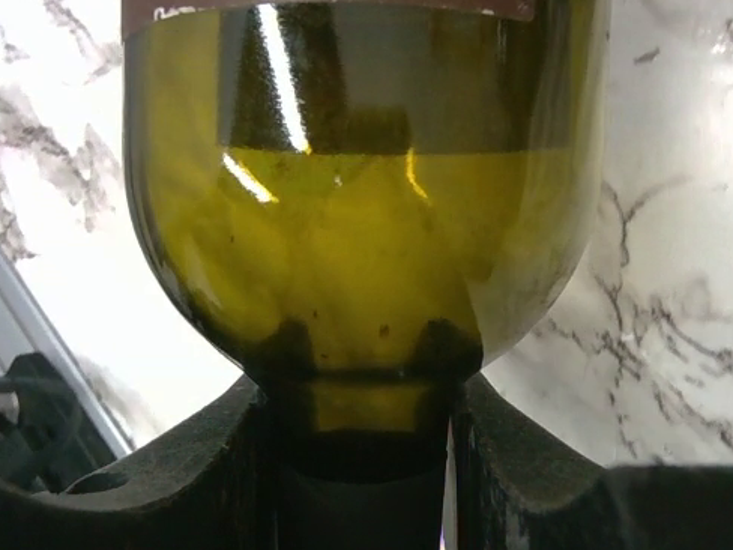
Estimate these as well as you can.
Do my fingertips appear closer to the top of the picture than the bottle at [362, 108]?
No.
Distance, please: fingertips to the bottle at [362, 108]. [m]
Approximately 0.077 m.
